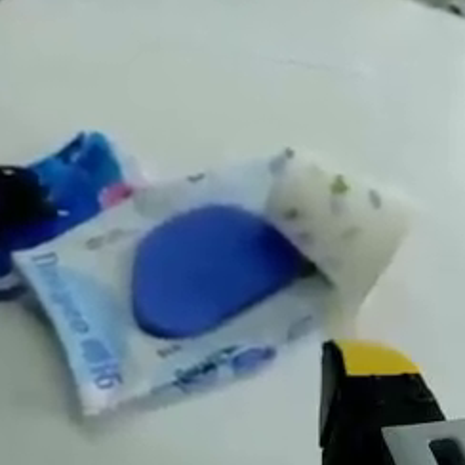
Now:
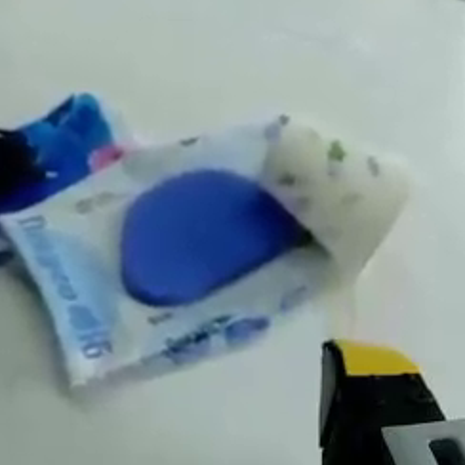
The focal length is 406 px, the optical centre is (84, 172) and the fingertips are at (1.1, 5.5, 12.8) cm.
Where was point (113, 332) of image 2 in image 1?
[123, 365]
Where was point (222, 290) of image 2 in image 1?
[229, 322]
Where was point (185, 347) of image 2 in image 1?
[194, 378]
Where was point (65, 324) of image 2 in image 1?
[78, 358]
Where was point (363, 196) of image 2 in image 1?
[363, 229]
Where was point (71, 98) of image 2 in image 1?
[81, 135]
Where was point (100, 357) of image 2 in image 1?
[111, 388]
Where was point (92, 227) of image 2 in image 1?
[102, 263]
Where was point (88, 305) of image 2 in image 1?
[100, 339]
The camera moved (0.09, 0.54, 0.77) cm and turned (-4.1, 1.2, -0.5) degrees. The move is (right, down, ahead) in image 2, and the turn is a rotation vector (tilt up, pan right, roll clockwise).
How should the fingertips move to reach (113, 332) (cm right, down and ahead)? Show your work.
In image 1: (123, 365)
Lens distortion: too large to triangulate
Estimated depth ≈ 17.9 cm
Right of the camera ≈ 1.4 cm
Down from the camera ≈ 7.5 cm
Offset = (right, down, depth) - fingertips = (1.4, 7.5, 17.9) - (1.1, 5.5, 12.8) = (0.3, 2.0, 5.1) cm
Is that point where the fingertips would close? no
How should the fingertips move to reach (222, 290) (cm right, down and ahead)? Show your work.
In image 1: (229, 322)
Lens distortion: too large to triangulate
Estimated depth ≈ 19.4 cm
Right of the camera ≈ 7.1 cm
Down from the camera ≈ 6.1 cm
Offset = (right, down, depth) - fingertips = (7.1, 6.1, 19.4) - (1.1, 5.5, 12.8) = (6.0, 0.6, 6.6) cm
Is that point where the fingertips would close? no
